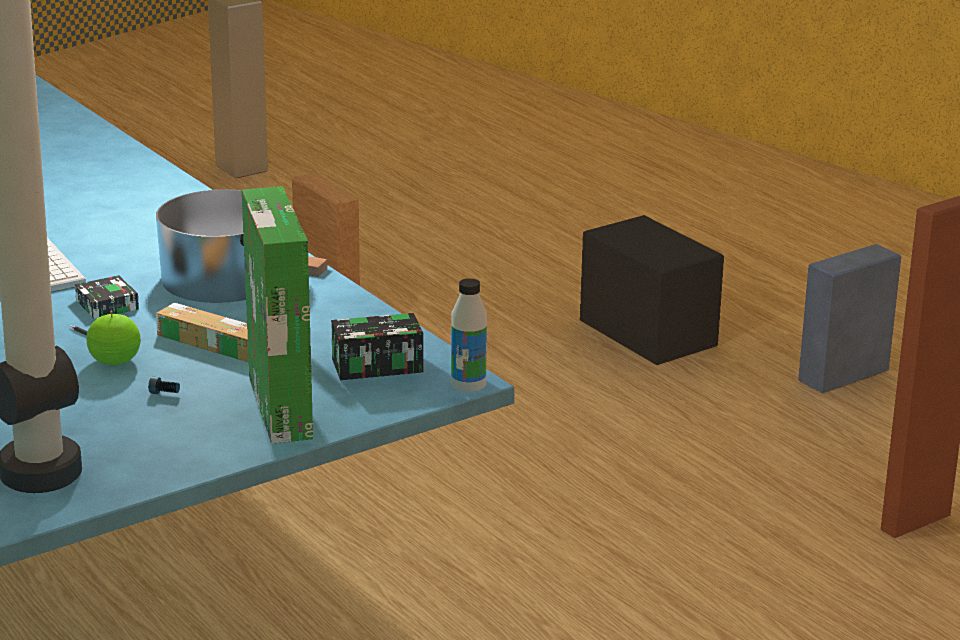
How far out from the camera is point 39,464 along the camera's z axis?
2621 mm

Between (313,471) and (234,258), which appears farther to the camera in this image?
(313,471)

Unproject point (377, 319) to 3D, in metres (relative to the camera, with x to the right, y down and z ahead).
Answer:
(-0.152, -0.001, 2.962)

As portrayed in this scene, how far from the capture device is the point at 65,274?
3220mm

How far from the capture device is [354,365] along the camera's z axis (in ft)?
9.583

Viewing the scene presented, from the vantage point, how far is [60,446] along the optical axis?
2.643 m

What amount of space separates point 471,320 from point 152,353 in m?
0.504

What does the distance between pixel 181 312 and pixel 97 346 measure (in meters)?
0.166

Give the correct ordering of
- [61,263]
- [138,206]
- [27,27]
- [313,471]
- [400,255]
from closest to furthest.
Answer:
1. [27,27]
2. [61,263]
3. [138,206]
4. [313,471]
5. [400,255]

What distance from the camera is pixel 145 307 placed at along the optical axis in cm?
314.6

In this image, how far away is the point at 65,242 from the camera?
337.6cm

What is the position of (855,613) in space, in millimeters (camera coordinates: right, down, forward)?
(714, 558, 3800)

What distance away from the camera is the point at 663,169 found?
19.407 ft

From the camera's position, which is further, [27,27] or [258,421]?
[258,421]

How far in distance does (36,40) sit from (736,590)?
3840 millimetres

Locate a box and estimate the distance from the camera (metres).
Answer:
(203, 330), 3.000 metres

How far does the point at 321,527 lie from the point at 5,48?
1.859 m

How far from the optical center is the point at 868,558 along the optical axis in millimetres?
3978
